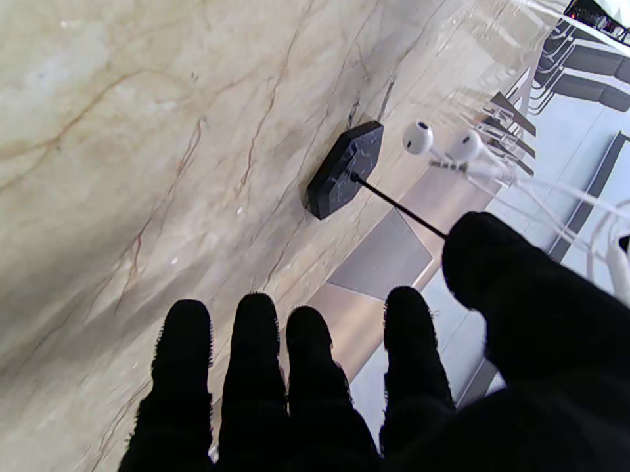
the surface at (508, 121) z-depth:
92.0 cm
